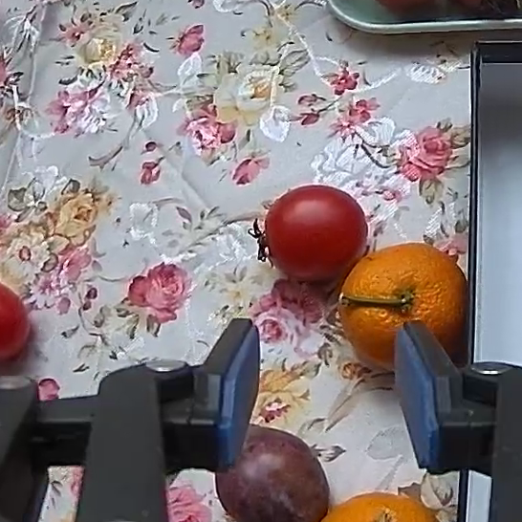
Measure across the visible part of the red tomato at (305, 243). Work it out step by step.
Real span ≈ 3.7 cm
Opposite edges: (280, 273), (348, 193)
Span in pixels = √((348 - 280)² + (273 - 193)²) = 105 px
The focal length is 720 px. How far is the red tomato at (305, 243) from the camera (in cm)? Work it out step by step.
Depth = focal length × real span / span in pixels = 720 × 3.7 / 105 = 25.4 cm
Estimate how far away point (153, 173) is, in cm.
29.2
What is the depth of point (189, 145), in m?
0.30
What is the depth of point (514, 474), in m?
0.07
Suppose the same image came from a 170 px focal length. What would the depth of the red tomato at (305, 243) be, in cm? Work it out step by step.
Depth = focal length × real span / span in pixels = 170 × 3.7 / 105 = 6.0 cm
